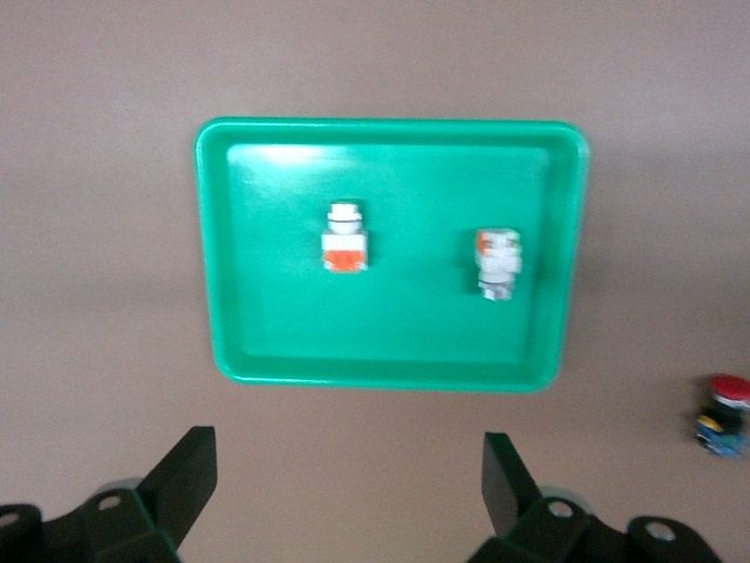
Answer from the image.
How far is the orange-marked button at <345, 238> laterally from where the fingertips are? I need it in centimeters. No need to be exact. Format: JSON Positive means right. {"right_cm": -2}
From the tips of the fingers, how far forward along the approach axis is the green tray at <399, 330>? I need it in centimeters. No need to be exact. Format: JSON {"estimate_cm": 29}
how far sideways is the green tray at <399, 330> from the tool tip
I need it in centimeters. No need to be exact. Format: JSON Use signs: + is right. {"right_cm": 3}
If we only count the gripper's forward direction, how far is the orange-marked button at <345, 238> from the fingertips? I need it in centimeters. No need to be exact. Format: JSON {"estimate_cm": 24}
